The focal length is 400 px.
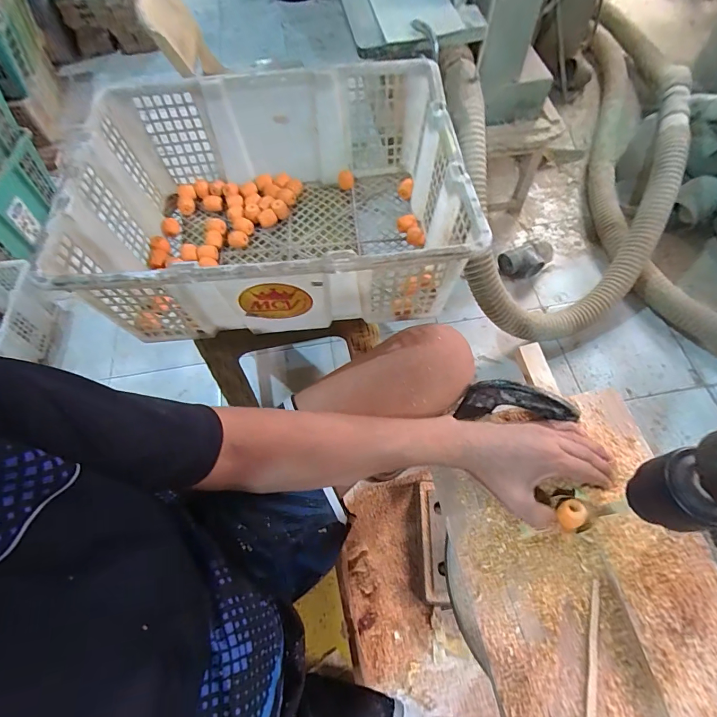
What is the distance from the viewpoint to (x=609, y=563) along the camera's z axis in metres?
0.38

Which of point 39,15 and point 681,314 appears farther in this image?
point 39,15

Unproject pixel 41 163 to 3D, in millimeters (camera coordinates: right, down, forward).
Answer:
(-1058, -651, 1335)

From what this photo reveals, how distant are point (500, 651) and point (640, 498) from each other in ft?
0.65

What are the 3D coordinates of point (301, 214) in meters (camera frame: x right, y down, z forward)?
(-0.092, -0.234, 0.649)

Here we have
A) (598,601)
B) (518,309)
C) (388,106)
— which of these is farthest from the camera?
(518,309)

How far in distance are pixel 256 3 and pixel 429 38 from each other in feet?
6.05

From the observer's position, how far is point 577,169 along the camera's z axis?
1.31 meters

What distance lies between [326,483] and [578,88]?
181.3cm

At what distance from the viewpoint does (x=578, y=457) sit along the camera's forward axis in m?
0.39

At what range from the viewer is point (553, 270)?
44.73 inches

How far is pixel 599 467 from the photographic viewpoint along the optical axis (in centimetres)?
40.2

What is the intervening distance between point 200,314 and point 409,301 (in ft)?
0.85

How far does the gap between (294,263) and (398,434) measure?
7.84 inches

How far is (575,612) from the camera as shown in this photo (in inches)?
14.74

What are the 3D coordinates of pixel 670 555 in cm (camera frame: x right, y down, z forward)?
(30.1, 19.0, 38.1)

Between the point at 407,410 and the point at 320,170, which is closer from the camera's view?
the point at 407,410

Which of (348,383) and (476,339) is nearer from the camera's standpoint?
(348,383)

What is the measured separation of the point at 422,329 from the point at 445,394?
81 millimetres

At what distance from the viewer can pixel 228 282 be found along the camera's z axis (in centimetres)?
40.7

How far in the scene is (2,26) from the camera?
1.20m

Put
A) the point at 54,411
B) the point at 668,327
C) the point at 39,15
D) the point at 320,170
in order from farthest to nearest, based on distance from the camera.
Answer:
the point at 39,15, the point at 668,327, the point at 320,170, the point at 54,411

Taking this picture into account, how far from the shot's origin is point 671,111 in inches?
40.74
